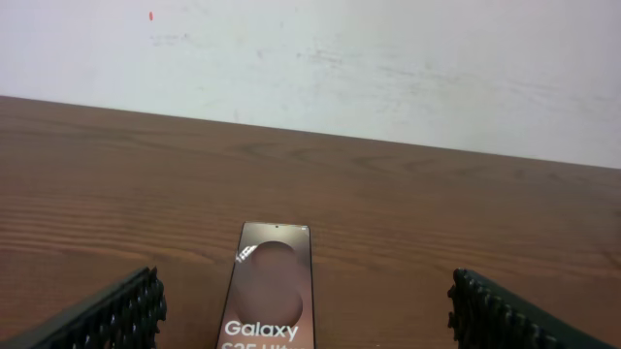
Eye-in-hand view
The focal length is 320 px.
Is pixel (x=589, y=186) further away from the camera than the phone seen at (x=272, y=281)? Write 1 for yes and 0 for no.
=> 1
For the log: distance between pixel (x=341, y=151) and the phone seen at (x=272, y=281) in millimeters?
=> 316 millimeters
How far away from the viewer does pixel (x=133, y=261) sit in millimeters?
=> 295 millimeters
